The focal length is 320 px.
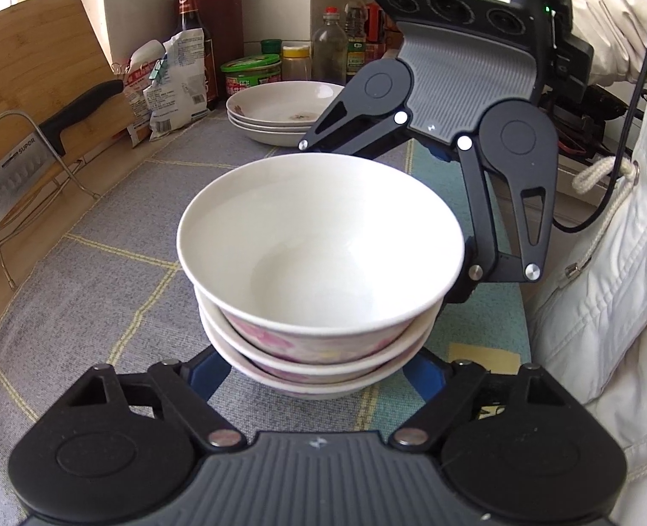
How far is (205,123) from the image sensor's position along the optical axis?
431mm

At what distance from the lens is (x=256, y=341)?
91 mm

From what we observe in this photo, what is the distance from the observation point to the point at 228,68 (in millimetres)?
430

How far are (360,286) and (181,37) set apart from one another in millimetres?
463

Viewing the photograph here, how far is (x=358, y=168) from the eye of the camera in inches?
6.05

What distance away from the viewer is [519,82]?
0.121 m

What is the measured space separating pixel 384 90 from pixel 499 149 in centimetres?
7.8

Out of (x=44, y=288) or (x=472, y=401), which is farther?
(x=44, y=288)

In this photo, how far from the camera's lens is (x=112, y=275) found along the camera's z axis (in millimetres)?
215

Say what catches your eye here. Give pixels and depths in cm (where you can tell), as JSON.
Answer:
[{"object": "wooden board", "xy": [37, 56]}, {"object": "snack bag", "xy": [177, 82], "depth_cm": 38.3}, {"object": "cleaver", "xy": [17, 166]}, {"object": "grey mat", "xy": [109, 239], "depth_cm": 24.5}]

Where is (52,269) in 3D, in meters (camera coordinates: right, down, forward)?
(-0.250, 0.004, 0.215)

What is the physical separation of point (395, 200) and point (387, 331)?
0.253 ft

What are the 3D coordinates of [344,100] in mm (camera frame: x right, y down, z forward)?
(14, -105, 186)

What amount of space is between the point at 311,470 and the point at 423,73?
7.50 inches

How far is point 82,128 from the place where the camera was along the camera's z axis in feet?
0.851

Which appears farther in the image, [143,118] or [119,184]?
[143,118]

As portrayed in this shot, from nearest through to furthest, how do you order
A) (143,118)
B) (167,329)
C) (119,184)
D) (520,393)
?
(520,393), (167,329), (119,184), (143,118)

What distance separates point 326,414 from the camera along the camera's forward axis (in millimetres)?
156
